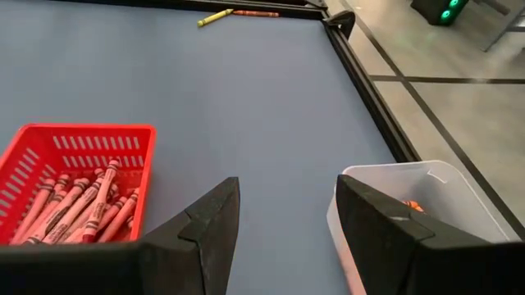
### The gripper must shift which way to line up with the red tray at (x=78, y=143), left or right? Return JSON.
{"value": "left"}

### If the end effector wanted to touch the crayons at (x=70, y=208), how should it shift along each of its own axes, in cm? Return JSON. Count right and up and forward as positive.
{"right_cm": -17.7, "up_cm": -7.4, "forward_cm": 10.0}

### how far forward along the gripper's axis is the red tray at (x=78, y=143) relative to the finger tips
(in cm) Return JSON.
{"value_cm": 14.1}

